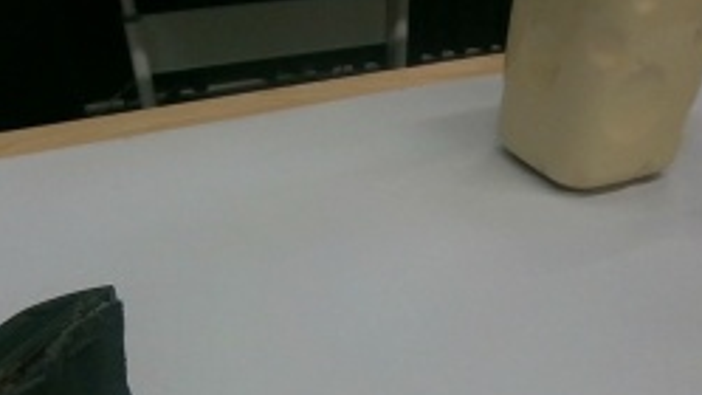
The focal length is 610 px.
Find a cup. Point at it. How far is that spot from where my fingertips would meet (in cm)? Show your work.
Where the fingertips would meet: at (421, 332), depth ~ 11.4 cm
Cup: at (616, 12), depth ~ 27.1 cm
Ahead = object depth - fingertip depth = 27.1 - 11.4 = 15.7 cm
Right of the fingertips ~ 10.0 cm
Down from the fingertips ~ -13.2 cm
Straight-line distance = sqrt(ahead**2 + right**2 + down**2) = sqrt(15.7**2 + 10.0**2 + (-13.2)**2) = 22.8 cm
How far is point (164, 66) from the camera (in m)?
1.628
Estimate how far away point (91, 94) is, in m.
1.594
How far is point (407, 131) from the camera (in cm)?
39.6
